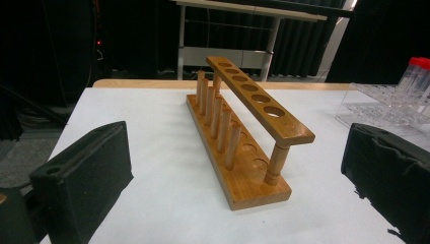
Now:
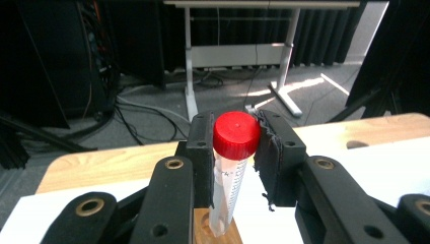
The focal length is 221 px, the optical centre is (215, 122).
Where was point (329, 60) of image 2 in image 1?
[303, 73]
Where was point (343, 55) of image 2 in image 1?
[315, 69]
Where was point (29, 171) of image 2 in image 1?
[23, 143]
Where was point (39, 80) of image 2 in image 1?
[44, 57]
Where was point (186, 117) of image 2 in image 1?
hidden
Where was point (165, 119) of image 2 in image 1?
hidden
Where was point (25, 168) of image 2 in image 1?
[19, 140]
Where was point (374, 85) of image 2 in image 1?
hidden
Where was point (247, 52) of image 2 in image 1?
[233, 55]
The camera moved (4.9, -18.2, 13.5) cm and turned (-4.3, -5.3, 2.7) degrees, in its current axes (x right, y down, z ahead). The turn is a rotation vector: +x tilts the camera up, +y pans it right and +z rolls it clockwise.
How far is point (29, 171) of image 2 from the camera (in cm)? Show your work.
In image 1: (23, 143)
Lens distortion: small
With the camera's turn undone = (23, 143) rotated by (4.3, 5.3, -2.7) degrees = (58, 133)
Disparity in y = 133 - 171 = -38 px
Pixels from centre = 133 - 122 = 11 px
Depth = (focal length * move down - pixels from centre * move ahead) / disparity = (221 * (-18.2) - 11 * 13.5) / (-38) = (-4022.2 - 148.5) / (-38) = -4170.7 / (-38) = 109.8 cm
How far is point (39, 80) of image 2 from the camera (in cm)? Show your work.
In image 1: (44, 57)
Lens distortion: small
With the camera's turn undone = (44, 57) rotated by (4.3, 5.3, -2.7) degrees = (68, 51)
Disparity in x = 68 - 39 = 29 px
Pixels from centre = 68 - 215 = -147 px
Depth = (focal length * move right - pixels from centre * move ahead) / disparity = (221 * 4.9 - (-147) * 13.5) / 29 = (1082.9 - (-1984.5)) / 29 = 3067.4 / 29 = 105.8 cm
